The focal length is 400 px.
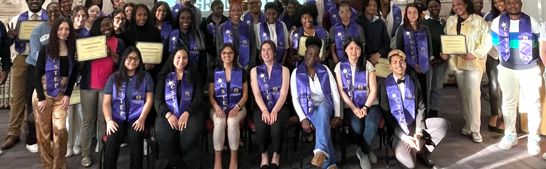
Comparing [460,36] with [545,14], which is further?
[545,14]

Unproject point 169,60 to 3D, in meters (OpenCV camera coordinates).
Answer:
(-0.86, -0.20, 3.38)

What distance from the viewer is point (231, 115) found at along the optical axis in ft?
11.0

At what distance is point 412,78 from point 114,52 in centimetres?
262

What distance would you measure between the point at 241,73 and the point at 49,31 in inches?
70.4

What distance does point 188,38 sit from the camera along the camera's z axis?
3.89 m

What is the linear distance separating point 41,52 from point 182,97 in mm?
1128

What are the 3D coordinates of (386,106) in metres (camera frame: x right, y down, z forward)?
(0.95, 0.19, 3.38)

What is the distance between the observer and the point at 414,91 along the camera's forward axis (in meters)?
3.33

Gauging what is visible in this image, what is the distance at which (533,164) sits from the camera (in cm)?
334

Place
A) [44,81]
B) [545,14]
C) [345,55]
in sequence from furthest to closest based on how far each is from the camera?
[545,14]
[345,55]
[44,81]

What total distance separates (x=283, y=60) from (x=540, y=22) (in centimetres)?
283

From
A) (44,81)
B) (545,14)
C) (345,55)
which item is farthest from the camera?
(545,14)

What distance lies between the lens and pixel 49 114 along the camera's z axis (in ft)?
10.6

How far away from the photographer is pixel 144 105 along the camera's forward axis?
10.5ft

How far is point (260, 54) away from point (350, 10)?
106 cm

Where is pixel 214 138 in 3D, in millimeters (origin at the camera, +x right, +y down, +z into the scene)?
(-478, 447, 3340)

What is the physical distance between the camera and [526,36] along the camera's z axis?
12.2 feet

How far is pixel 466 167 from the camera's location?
3.32 metres

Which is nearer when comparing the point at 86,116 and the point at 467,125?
the point at 86,116

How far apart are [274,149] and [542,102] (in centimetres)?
295

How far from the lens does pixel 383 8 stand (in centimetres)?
458
